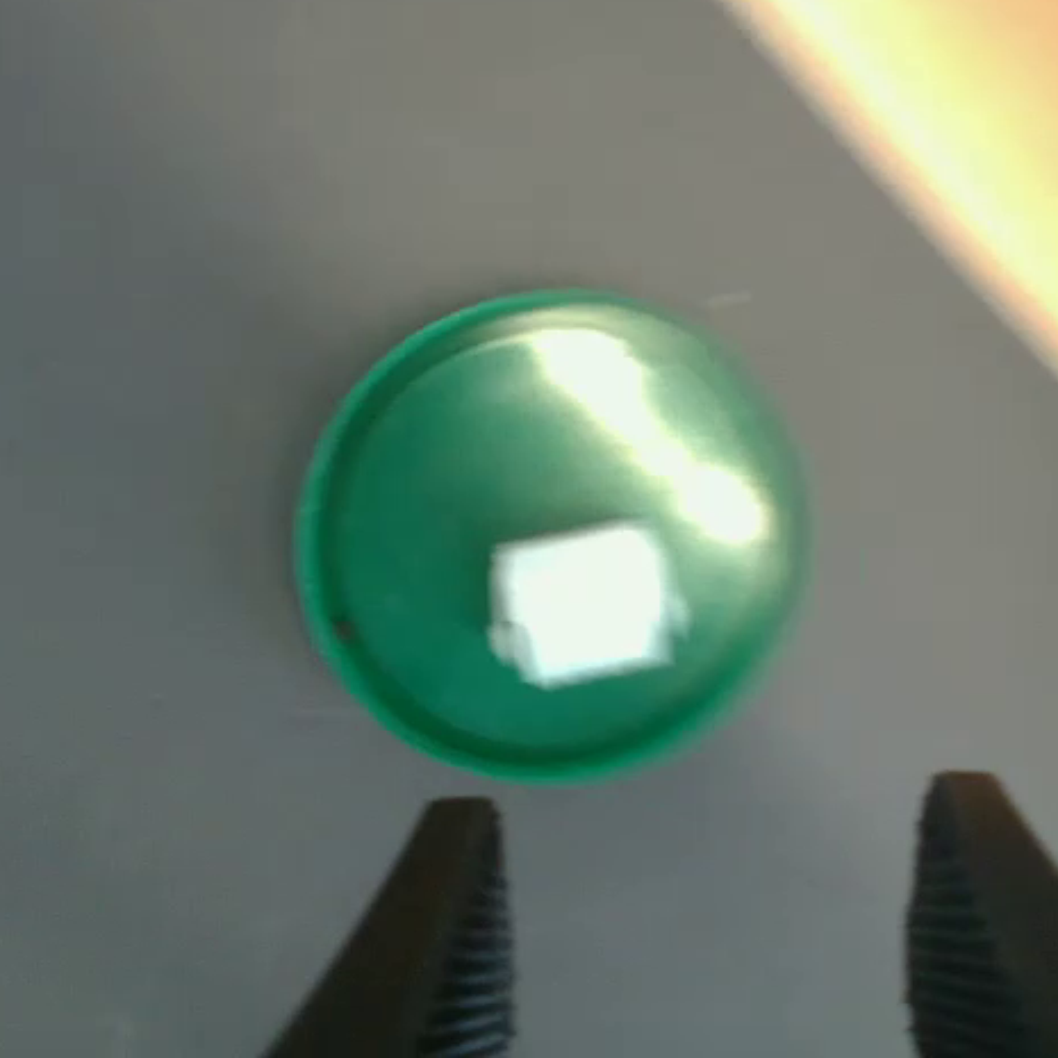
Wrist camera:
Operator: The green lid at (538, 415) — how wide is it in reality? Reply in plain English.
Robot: The span of the green lid at (538, 415) from edge to edge is 91 mm.
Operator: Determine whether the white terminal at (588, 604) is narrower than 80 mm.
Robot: Yes
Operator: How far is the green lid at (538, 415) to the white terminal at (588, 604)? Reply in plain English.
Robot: The vector from the green lid at (538, 415) to the white terminal at (588, 604) has a length of 35 mm.
